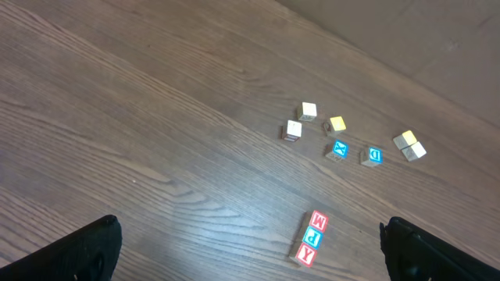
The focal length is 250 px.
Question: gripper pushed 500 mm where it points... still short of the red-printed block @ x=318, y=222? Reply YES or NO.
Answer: NO

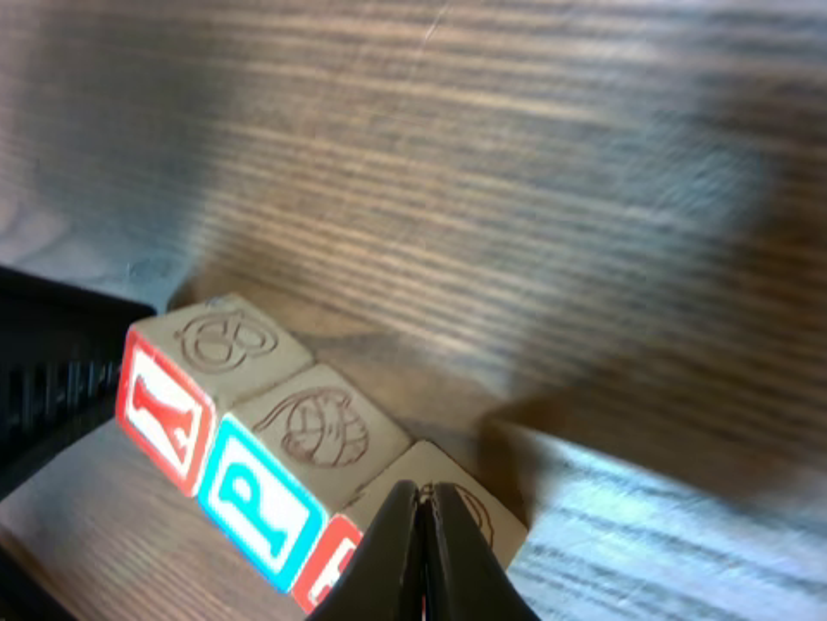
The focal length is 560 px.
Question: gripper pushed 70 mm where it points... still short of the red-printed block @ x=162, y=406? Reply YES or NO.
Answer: NO

